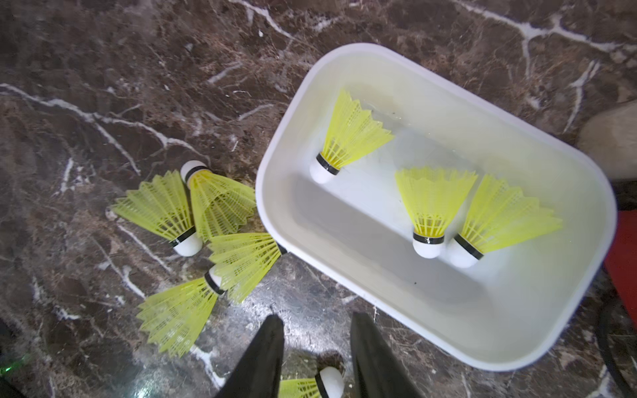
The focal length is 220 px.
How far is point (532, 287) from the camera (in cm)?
18.2
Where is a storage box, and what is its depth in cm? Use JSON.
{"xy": [396, 282], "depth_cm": 22.6}
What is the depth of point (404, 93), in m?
0.193
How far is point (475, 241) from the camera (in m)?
0.198
